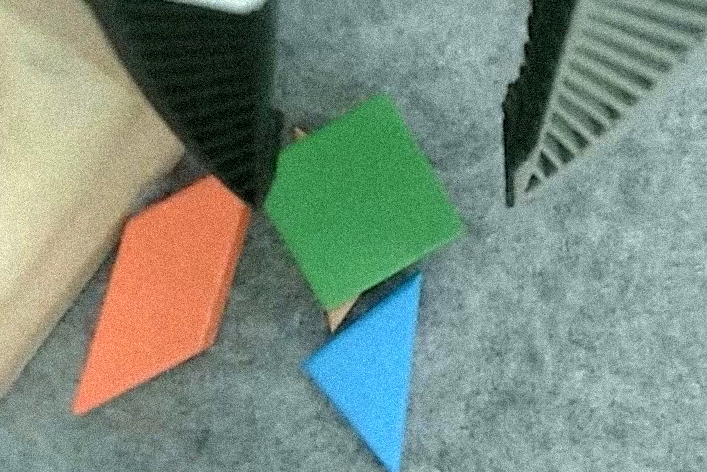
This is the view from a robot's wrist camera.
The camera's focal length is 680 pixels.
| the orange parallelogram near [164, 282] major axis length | 0.04 m |
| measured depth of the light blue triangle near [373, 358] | 0.14 m |
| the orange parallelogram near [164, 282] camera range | 0.14 m |
